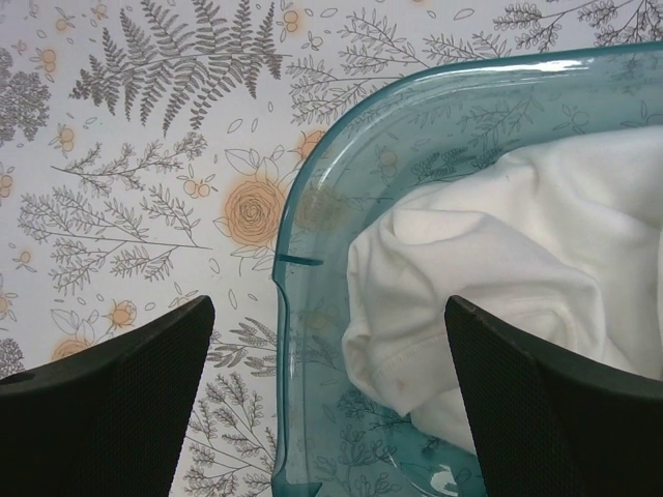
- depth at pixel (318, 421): 246 mm.
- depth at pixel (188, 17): 267 mm.
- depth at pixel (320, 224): 168 mm.
